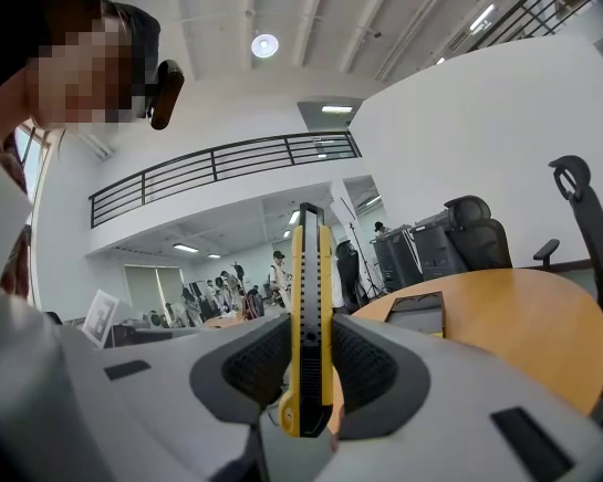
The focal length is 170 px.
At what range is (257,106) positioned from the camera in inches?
132.41

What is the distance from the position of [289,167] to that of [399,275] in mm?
2774

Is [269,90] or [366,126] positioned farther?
[269,90]

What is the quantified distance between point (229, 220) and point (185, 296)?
389.2cm

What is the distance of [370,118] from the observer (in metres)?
2.751

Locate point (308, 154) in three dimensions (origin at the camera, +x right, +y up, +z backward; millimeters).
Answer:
(134, 1925, -3435)

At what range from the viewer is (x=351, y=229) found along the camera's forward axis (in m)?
2.603

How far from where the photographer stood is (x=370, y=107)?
2622mm

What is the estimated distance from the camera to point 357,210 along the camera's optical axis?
6023mm

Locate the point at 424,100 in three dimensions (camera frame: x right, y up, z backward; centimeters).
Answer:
(174.9, 204.7, -159.6)

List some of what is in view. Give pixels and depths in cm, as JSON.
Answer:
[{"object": "knife", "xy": [311, 279], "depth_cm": 11.5}, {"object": "box", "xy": [416, 313], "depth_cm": 51.4}]

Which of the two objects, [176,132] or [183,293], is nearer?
[176,132]

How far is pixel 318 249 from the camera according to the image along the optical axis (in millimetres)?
122

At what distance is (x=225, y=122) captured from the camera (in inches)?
124.64

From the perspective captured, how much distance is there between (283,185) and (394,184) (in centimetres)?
211.9

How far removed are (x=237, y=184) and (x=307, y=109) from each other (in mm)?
3351

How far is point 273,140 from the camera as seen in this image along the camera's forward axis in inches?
129.90

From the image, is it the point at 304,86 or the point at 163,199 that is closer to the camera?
the point at 163,199
